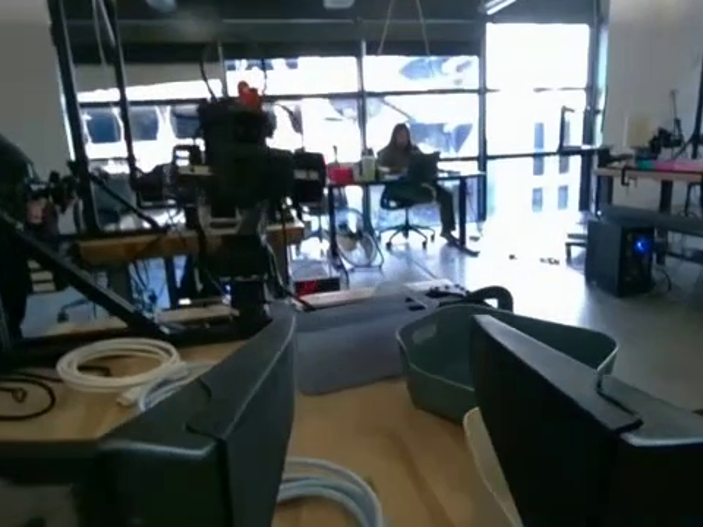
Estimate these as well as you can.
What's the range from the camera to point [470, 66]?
15.5 feet
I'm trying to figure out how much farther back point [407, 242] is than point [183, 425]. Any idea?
16.4 feet
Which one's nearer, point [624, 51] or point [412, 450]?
point [412, 450]
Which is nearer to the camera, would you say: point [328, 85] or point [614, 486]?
point [614, 486]
